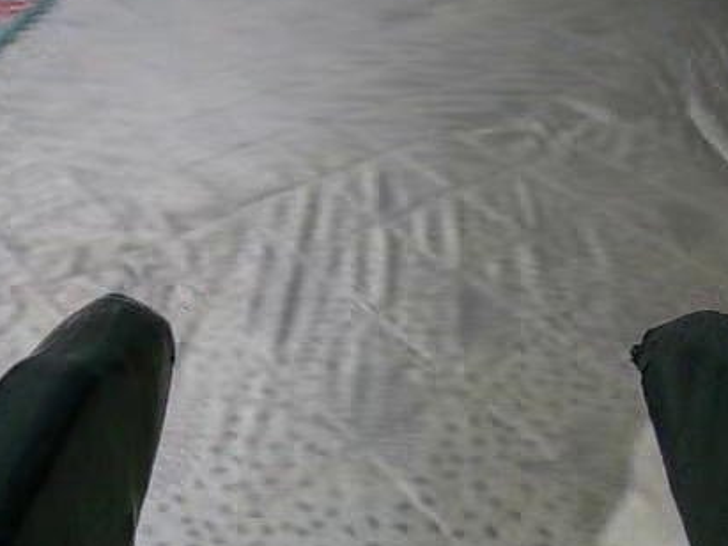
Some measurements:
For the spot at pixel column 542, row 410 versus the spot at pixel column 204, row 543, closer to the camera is the spot at pixel column 204, row 543.
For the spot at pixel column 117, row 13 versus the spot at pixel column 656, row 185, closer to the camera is the spot at pixel column 656, row 185.
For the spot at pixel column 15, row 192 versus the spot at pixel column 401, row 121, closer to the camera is the spot at pixel column 15, row 192.
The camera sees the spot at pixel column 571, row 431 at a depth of 52 centimeters.
